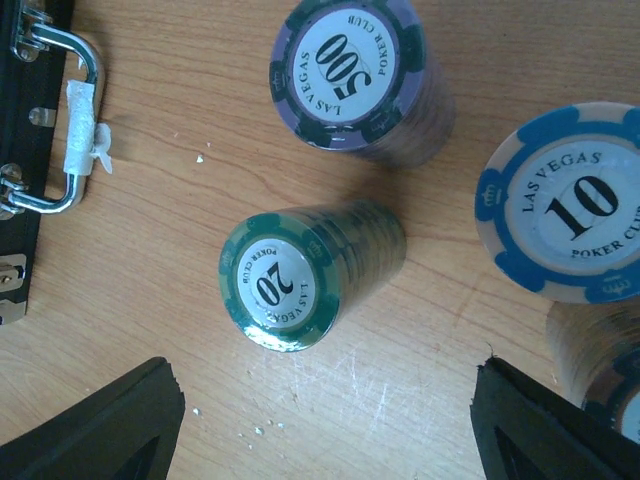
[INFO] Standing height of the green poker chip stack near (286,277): 2.7in
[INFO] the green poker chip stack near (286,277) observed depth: 4.2in
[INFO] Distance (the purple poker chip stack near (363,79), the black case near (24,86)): 8.8in
